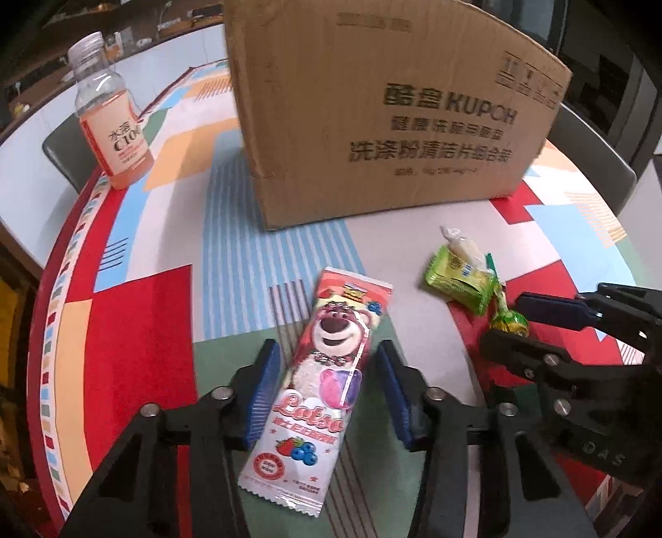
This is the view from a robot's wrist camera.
**Question:** Find the real distance, not the image one, between the spot at (250, 264) and the spot at (411, 121). Measure in cm. Answer in a sentence.
**Answer:** The real-world distance between the spot at (250, 264) and the spot at (411, 121) is approximately 12.6cm.

**Question:** Can you see a long pink bear-print wrapper? Write 1 for yes and 0 for no.
**Answer:** 1

